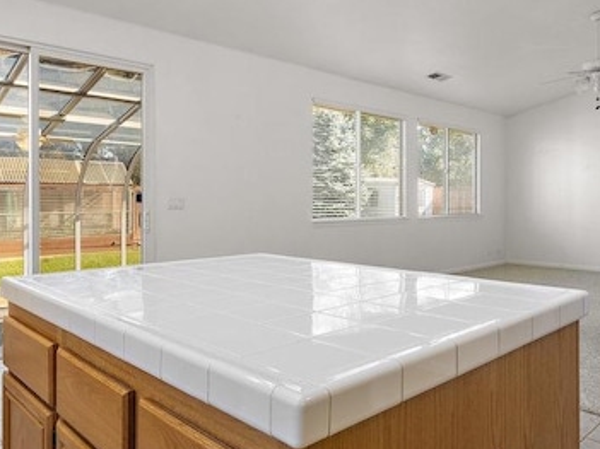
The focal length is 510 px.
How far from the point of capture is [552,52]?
5788mm

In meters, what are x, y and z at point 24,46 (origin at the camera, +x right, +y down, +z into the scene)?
(-1.97, -1.29, 3.93)

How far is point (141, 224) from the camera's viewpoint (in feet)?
14.8

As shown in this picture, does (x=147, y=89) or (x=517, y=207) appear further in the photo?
(x=517, y=207)

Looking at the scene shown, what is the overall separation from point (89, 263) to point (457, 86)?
5.38 metres

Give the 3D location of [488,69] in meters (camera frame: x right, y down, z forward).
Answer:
(2.42, -1.99, 6.27)

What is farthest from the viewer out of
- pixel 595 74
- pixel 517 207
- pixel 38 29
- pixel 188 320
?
pixel 517 207

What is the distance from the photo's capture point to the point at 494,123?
27.6ft

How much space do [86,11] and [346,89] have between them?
2984mm

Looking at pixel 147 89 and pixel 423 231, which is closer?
pixel 147 89

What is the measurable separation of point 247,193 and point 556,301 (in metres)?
4.26

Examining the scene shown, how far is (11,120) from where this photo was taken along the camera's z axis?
5879 millimetres

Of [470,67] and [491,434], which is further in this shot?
[470,67]

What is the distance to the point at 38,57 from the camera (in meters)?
3.99

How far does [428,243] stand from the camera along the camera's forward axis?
717 cm

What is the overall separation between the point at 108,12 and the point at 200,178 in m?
1.51

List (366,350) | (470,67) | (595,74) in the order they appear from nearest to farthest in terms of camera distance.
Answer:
(366,350), (595,74), (470,67)

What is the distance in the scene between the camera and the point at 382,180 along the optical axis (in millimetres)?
6731

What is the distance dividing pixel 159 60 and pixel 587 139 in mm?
6448

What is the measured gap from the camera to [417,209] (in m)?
7.05

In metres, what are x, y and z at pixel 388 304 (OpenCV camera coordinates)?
(0.19, 0.17, 1.06)

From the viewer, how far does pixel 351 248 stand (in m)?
6.18

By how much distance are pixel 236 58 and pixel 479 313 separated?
4583 millimetres
